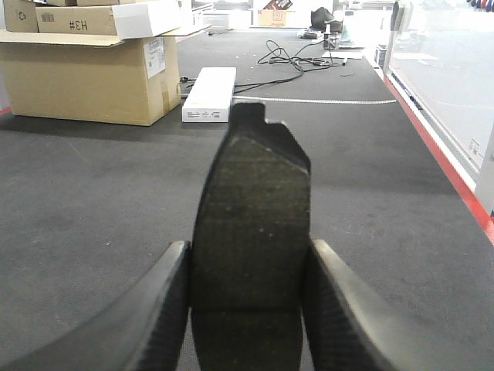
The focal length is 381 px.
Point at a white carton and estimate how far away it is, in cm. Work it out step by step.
Pixel: (210, 92)
Endpoints: (188, 94), (233, 94)
Size in the image = 233 - 188 = 45 px
True size ≈ 14.3 cm
Distance = focal length × true size / size in the image = 381 × 14.3 / 45 = 121.1 cm
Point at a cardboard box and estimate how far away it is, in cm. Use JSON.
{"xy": [84, 73], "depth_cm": 105.6}
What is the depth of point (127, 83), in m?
1.04
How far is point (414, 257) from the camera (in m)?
0.58
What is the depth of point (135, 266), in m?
0.56
